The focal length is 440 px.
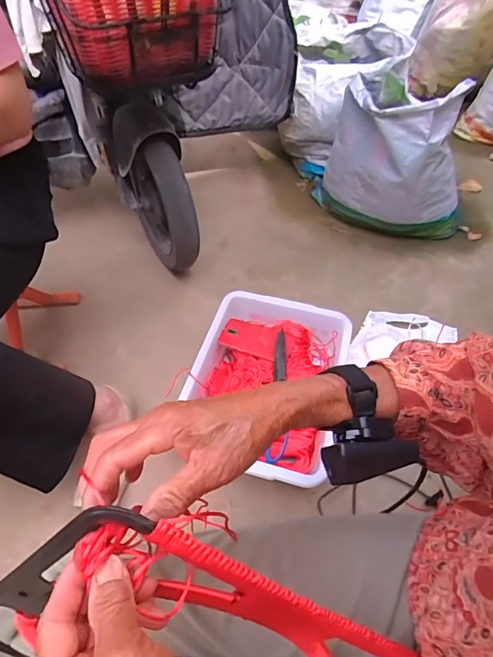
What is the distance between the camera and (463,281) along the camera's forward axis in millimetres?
1234

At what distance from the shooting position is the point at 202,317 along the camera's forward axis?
3.995 ft

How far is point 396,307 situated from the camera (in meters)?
1.200

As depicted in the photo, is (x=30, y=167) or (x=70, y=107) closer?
(x=30, y=167)

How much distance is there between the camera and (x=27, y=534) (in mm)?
789

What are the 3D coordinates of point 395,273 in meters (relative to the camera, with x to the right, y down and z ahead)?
(0.425, -0.156, 1.247)

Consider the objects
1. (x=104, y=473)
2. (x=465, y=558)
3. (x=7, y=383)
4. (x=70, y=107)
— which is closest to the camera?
(x=104, y=473)

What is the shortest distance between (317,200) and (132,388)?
933 mm

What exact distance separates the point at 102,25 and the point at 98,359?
2.123ft

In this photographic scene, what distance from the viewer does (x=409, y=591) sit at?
1.265 feet

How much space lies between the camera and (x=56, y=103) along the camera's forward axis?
3.699ft

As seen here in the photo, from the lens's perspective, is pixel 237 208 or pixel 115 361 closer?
pixel 115 361

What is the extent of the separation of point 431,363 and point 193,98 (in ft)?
3.985

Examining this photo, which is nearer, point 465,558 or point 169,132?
point 465,558

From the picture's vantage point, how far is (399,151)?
113.5 cm

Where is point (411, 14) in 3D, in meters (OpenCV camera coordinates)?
(0.744, -1.410, 1.963)

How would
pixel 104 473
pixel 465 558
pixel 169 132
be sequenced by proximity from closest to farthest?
pixel 104 473
pixel 465 558
pixel 169 132

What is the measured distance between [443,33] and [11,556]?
2208 mm

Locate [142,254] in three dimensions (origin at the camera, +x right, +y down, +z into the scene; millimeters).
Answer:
(-301, -213, 1259)

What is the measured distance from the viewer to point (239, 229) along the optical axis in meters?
1.353

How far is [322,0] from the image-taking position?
2.216m

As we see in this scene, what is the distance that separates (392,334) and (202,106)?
2.938 feet

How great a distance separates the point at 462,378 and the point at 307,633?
0.231 metres
